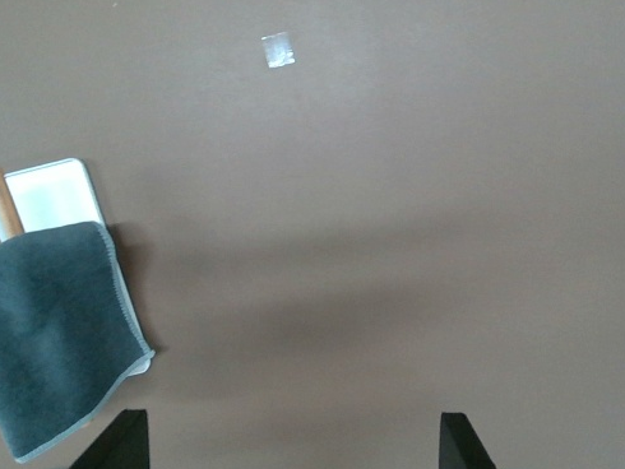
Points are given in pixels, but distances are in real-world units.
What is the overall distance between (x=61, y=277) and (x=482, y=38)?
0.459 metres

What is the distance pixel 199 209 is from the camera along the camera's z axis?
52.5cm

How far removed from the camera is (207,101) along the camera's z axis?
1.649 feet

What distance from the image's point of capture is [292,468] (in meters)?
0.587

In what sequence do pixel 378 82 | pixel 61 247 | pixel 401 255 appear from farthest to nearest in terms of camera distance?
pixel 401 255 > pixel 378 82 > pixel 61 247

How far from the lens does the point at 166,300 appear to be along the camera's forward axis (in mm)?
547

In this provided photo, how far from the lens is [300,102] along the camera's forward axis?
19.74 inches

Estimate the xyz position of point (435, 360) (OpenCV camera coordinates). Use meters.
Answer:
(0.140, 0.143, 0.556)

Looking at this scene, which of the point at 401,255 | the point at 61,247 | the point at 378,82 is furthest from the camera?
the point at 401,255

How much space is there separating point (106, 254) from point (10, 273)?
8.2 cm

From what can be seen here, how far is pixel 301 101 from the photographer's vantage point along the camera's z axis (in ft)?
1.644

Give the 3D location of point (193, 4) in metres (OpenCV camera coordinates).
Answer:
(-0.116, -0.225, 0.484)

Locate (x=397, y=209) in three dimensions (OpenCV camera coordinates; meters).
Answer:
(0.090, -0.026, 0.522)

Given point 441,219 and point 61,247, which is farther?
point 441,219

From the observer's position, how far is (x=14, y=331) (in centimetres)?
42.4

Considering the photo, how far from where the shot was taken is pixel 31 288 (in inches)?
16.67

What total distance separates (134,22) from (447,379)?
19.84 inches

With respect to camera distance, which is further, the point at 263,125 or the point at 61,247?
the point at 263,125

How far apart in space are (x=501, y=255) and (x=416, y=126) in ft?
0.552

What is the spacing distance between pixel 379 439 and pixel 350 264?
216mm

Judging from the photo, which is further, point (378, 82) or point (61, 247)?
point (378, 82)

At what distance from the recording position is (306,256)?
1.752 ft

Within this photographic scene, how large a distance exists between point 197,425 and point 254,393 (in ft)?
0.260
